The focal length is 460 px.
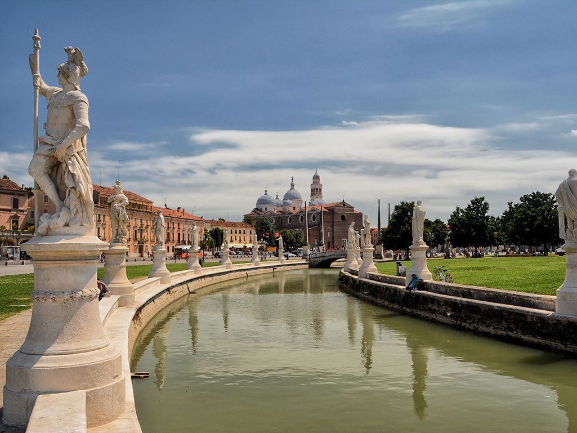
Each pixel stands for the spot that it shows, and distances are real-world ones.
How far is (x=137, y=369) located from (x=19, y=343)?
2.61 metres

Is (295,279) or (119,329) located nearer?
(119,329)

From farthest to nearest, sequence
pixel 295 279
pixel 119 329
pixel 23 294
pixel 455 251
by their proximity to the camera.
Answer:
1. pixel 455 251
2. pixel 295 279
3. pixel 23 294
4. pixel 119 329

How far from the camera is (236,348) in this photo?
12.1m

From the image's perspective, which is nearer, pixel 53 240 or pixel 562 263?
pixel 53 240

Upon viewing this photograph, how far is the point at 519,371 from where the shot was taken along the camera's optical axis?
9435mm

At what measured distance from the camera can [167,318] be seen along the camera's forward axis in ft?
55.8

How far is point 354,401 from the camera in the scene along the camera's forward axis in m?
7.97

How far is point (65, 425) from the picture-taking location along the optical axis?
3455 millimetres

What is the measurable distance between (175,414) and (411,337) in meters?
8.16

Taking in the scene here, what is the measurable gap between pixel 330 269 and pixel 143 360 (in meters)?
46.3

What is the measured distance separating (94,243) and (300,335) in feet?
32.7

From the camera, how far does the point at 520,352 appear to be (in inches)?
425

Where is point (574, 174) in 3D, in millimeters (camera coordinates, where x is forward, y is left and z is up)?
(10516, -6623, 963)

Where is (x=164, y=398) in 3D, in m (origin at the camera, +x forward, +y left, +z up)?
(8.11, 2.15, -3.18)

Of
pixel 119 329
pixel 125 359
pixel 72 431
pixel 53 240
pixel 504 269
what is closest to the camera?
pixel 72 431

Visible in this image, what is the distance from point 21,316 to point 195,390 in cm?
563

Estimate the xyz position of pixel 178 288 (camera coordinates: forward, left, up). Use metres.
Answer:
(23.09, 5.46, -3.58)

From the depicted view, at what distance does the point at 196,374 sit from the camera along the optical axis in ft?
31.6

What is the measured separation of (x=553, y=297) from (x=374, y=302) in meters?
10.8

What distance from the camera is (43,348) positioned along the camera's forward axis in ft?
14.3

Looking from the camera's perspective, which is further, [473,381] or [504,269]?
[504,269]

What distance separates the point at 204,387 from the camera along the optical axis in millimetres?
8752
